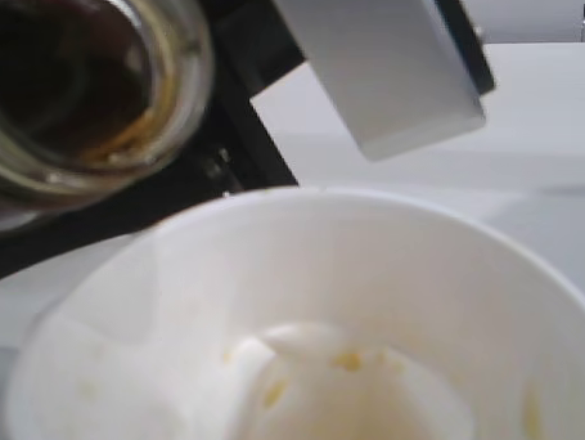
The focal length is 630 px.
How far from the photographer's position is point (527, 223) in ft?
1.06

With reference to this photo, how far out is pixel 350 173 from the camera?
39.3 cm

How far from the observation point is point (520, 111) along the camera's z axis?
450 mm

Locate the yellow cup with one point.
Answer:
(319,393)

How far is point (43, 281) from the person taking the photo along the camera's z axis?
0.32 metres

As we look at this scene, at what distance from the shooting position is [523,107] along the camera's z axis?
45.3cm

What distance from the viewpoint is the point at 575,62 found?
521mm

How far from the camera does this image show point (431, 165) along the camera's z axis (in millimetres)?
392

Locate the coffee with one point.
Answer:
(49, 71)
